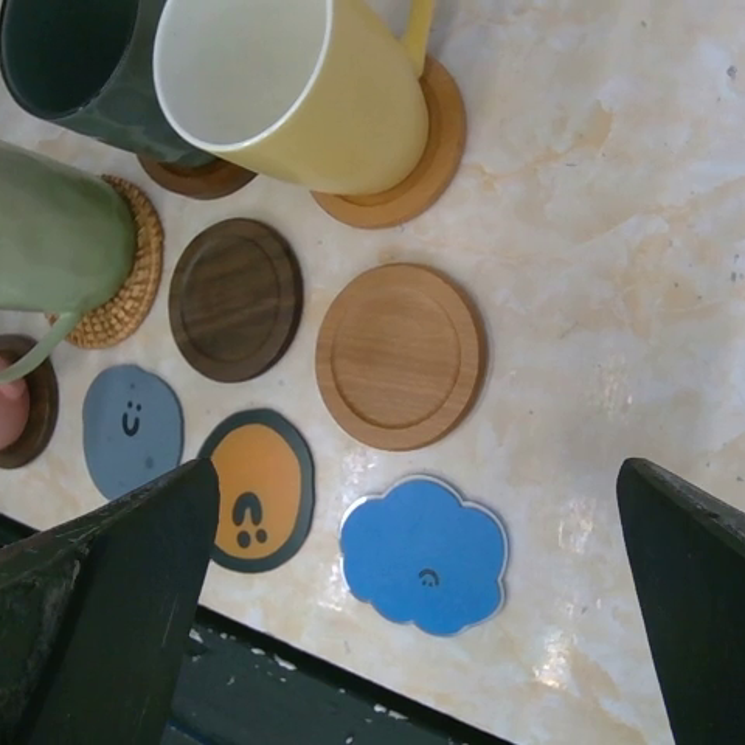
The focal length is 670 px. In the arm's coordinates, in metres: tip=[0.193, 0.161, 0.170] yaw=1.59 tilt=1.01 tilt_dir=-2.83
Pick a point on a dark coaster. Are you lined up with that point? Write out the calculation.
Dark coaster: at (235, 286)
Where the gripper would land if lowered straight down: (575, 451)
Error right in the image: about -0.181 m
Error up in the image: about 0.087 m
Image right, in the arm's axes = (cos(yaw), sin(yaw)) = (cos(1.59), sin(1.59)) = (-0.019, 1.000)
Image up, in the arm's axes = (-sin(yaw), cos(yaw)) = (-1.000, -0.019)
Move = error right * image right + error up * image up = -0.181 * (-0.019, 1.000) + 0.087 * (-1.000, -0.019) = (-0.084, -0.183) m
New position = tip + move = (0.193, 0.161) + (-0.084, -0.183) = (0.109, -0.022) m
Distance to move = sqrt((-0.084)^2 + (-0.183)^2) = 0.201 m
Lined up (within 0.02 m)? 0.201 >= 0.02, so no
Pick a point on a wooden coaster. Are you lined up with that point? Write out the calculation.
Wooden coaster: at (399, 348)
Where the gripper would land if lowered straight down: (575, 451)
Error right in the image: about -0.082 m
Error up in the image: about 0.049 m
Image right, in the arm's axes = (cos(yaw), sin(yaw)) = (cos(1.59), sin(1.59)) = (-0.019, 1.000)
Image up, in the arm's axes = (-sin(yaw), cos(yaw)) = (-1.000, -0.019)
Move = error right * image right + error up * image up = -0.082 * (-0.019, 1.000) + 0.049 * (-1.000, -0.019) = (-0.047, -0.083) m
New position = tip + move = (0.193, 0.161) + (-0.047, -0.083) = (0.146, 0.078) m
Distance to move = sqrt((-0.047)^2 + (-0.083)^2) = 0.095 m
Lined up (within 0.02 m)? 0.095 >= 0.02, so no
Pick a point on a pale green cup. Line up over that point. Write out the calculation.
Pale green cup: at (11, 225)
Where the gripper would land if lowered straight down: (575, 451)
Error right in the image: about -0.247 m
Error up in the image: about 0.106 m
Image right, in the arm's axes = (cos(yaw), sin(yaw)) = (cos(1.59), sin(1.59)) = (-0.019, 1.000)
Image up, in the arm's axes = (-sin(yaw), cos(yaw)) = (-1.000, -0.019)
Move = error right * image right + error up * image up = -0.247 * (-0.019, 1.000) + 0.106 * (-1.000, -0.019) = (-0.101, -0.249) m
New position = tip + move = (0.193, 0.161) + (-0.101, -0.249) = (0.092, -0.088) m
Distance to move = sqrt((-0.101)^2 + (-0.249)^2) = 0.269 m
Lined up before the move (within 0.02 m)? 0.269 >= 0.02, so no
